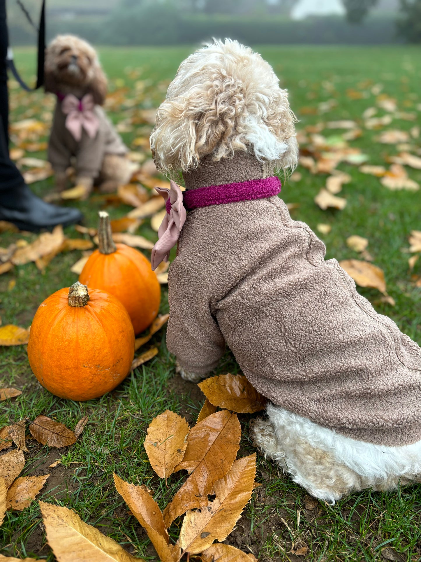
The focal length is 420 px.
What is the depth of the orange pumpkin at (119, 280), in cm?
66.1
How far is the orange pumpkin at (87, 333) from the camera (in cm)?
55.1
